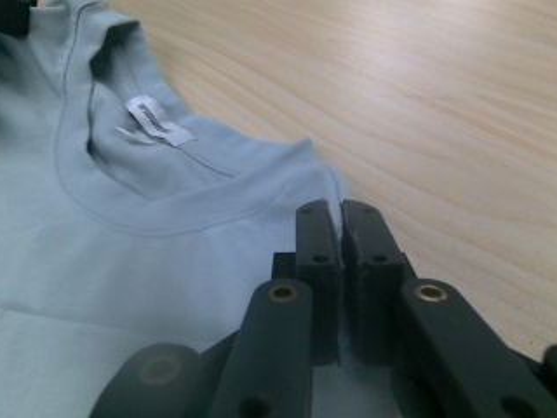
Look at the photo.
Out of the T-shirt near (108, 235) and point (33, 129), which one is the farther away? Point (33, 129).
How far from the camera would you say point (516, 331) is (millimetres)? 118 mm.
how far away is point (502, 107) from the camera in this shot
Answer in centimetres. 17.3 cm.
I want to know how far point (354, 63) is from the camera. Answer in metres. 0.210 m.
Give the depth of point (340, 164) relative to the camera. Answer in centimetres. 17.0 cm.
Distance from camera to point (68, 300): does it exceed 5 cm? Yes.
